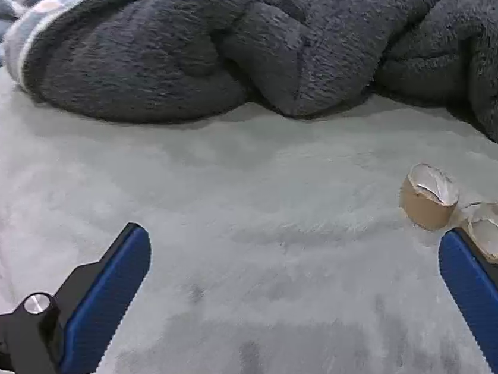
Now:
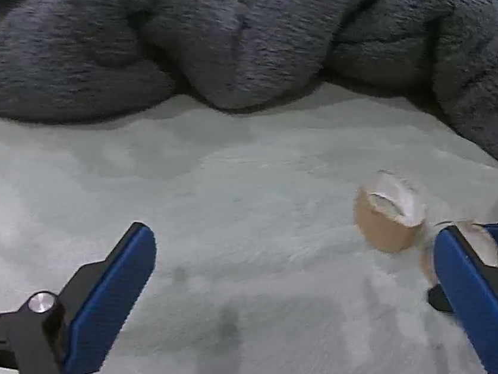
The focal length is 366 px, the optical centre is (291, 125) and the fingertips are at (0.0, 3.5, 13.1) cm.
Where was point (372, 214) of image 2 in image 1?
[415, 196]
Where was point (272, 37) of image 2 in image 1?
[331, 54]
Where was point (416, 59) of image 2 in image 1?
[453, 74]
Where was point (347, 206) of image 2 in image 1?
[394, 192]
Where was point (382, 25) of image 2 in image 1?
[423, 44]
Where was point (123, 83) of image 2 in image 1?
[206, 90]
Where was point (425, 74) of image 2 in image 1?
[461, 86]
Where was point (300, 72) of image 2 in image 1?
[355, 84]
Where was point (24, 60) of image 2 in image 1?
[117, 67]
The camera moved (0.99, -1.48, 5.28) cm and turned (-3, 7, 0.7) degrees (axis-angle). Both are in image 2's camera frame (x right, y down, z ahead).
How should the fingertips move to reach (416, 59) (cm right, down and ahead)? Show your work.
Match in image 1: (453, 74)
Lens distortion: too large to triangulate
Depth by eye: about 31.0 cm
Right of the camera: about 11.1 cm
Down from the camera: about -5.9 cm
From the fingertips = (right, down, depth) - fingertips = (11.1, -5.9, 31.0) - (0.0, 3.5, 13.1) = (11.1, -9.4, 17.9) cm
Between the fingers? no
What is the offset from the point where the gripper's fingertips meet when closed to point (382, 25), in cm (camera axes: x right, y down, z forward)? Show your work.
Match in image 1: (423, 44)
Lens distortion: small
With the camera's turn undone = (423, 44) rotated by (3, -7, -0.7) degrees = (375, 26)
Disparity in x = 375 - 382 = -7 px, too small to triangulate
Depth by eye: about 30.0 cm
Right of the camera: about 7.8 cm
Down from the camera: about -8.6 cm
From the fingertips = (right, down, depth) - fingertips = (7.8, -8.6, 30.0) - (0.0, 3.5, 13.1) = (7.8, -12.1, 16.9) cm
Between the fingers? no
